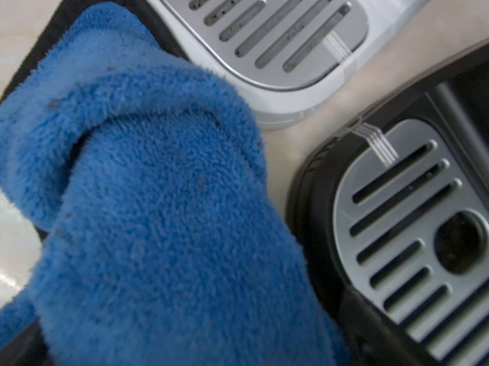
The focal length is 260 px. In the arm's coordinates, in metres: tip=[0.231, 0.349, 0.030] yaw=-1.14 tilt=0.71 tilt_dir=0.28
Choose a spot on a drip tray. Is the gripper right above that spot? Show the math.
Drip tray: pixel (258, 1)
Where the gripper would land: (208, 294)
Error right in the picture ≈ 0.019 m
Error up in the picture ≈ 0.122 m
Picture right, in the arm's axes = (cos(yaw), sin(yaw)) = (cos(-1.14), sin(-1.14)) = (0.418, -0.909)
Picture up, in the arm's axes = (-sin(yaw), cos(yaw)) = (0.909, 0.418)
Move = error right × picture right + error up × picture up = 0.019 × (0.418, -0.909) + 0.122 × (0.909, 0.418) = (0.119, 0.034) m
Target = tip + move = (0.231, 0.349) + (0.119, 0.034) = (0.350, 0.383) m
Length of the move = √(0.119² + 0.034²) = 0.124 m
Lined up (within 0.02 m)? 0.124 ≥ 0.02, so no
